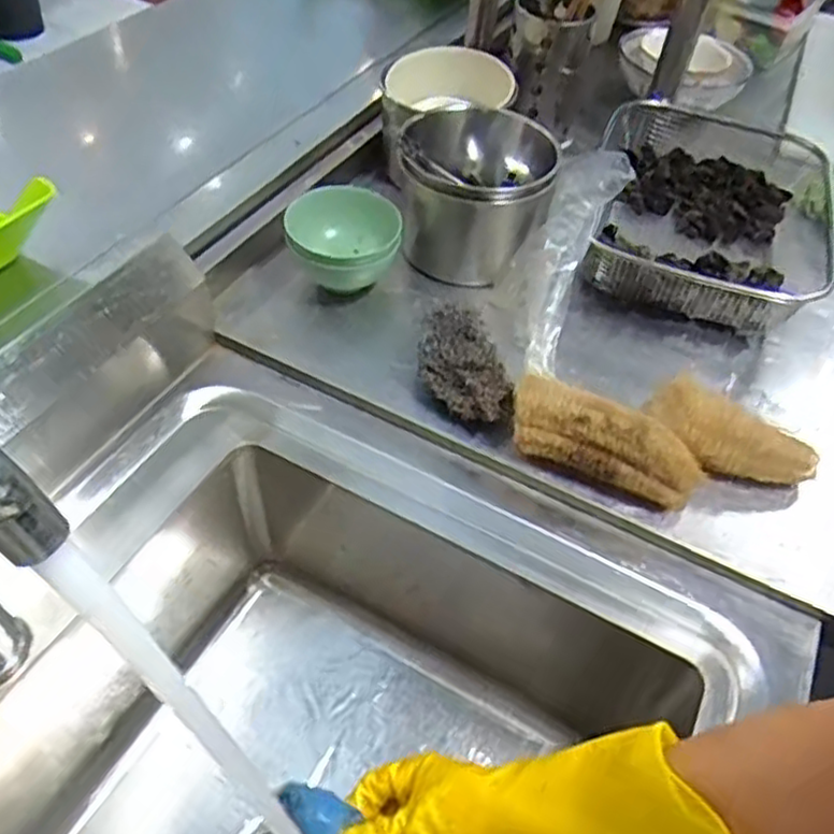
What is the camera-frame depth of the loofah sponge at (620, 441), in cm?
61.0
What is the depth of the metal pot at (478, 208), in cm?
76.2
